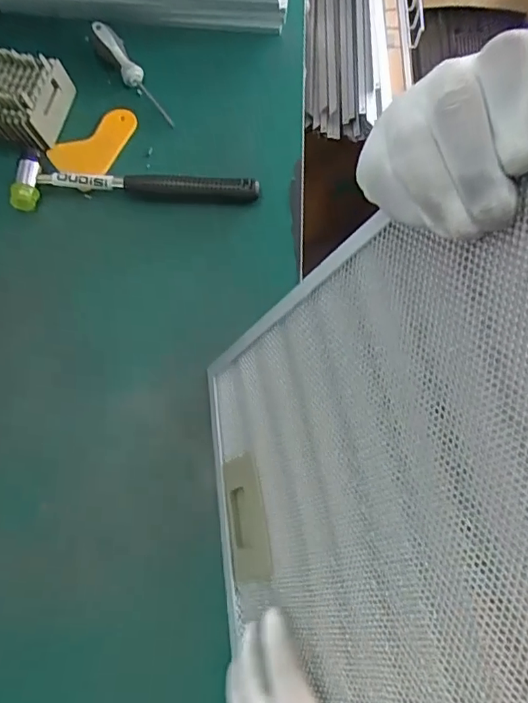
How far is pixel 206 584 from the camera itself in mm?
435

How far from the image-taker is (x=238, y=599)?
0.389 metres

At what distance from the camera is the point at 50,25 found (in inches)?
24.73

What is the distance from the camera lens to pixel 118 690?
1.310 feet

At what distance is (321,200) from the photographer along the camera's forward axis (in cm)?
109.5

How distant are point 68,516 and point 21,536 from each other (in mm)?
39

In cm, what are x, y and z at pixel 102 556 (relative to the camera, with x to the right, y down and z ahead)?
(-13.3, 16.9, 43.4)

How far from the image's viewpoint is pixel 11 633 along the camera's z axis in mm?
409

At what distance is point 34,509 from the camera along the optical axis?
1.423 ft

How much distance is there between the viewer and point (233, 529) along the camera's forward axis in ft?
1.334

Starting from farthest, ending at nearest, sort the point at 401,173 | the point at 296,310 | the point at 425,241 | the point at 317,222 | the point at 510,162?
the point at 317,222, the point at 296,310, the point at 425,241, the point at 401,173, the point at 510,162

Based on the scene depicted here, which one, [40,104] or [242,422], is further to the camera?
[40,104]

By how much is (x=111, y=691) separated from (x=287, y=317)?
0.312m

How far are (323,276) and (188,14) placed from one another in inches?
17.99

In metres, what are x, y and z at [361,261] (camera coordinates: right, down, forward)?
(0.055, -0.051, 0.297)

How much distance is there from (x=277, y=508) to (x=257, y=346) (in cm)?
11.7

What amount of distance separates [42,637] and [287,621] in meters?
0.209

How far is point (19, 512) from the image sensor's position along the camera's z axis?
43.1 centimetres

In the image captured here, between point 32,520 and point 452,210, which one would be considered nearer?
point 452,210

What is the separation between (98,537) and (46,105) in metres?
0.434

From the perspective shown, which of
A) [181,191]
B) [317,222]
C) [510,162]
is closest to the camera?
[510,162]

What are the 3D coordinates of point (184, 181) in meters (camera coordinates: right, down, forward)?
(-0.078, -0.168, 0.521)

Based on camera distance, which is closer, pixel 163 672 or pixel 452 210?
pixel 452 210
